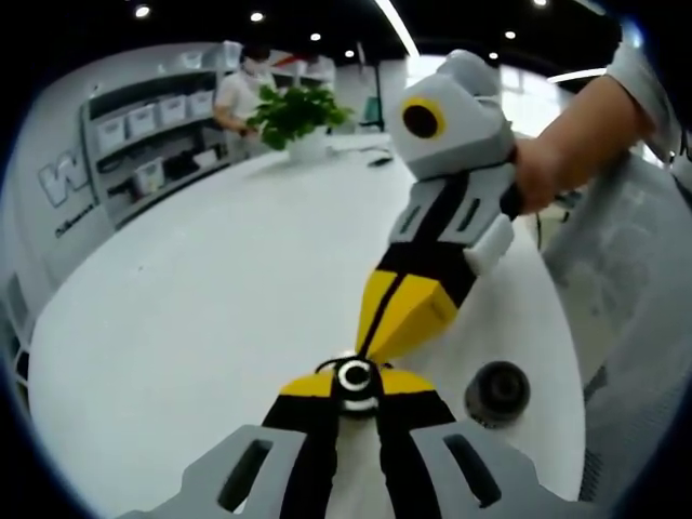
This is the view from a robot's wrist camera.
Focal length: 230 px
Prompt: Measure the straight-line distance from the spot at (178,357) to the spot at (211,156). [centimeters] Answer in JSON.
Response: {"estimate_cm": 258.8}

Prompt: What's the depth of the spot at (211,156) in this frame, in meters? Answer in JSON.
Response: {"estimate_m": 1.948}

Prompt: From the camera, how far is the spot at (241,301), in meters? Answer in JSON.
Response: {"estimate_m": 0.203}

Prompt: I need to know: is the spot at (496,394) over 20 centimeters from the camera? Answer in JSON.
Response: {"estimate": false}

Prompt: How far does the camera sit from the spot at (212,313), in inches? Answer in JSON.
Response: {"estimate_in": 7.5}

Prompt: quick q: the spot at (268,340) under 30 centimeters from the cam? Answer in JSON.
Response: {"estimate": true}

